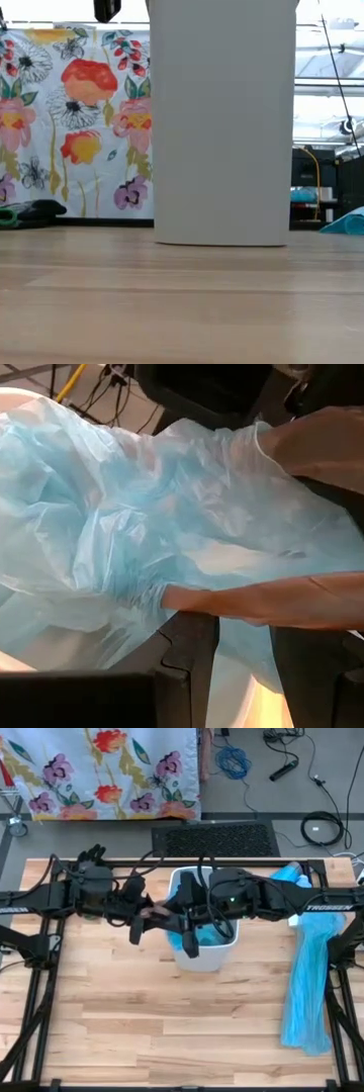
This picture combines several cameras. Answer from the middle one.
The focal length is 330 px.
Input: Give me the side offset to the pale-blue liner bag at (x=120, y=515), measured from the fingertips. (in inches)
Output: left by 1.9 in
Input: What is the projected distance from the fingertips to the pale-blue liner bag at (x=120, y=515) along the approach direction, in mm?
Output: roughly 37 mm
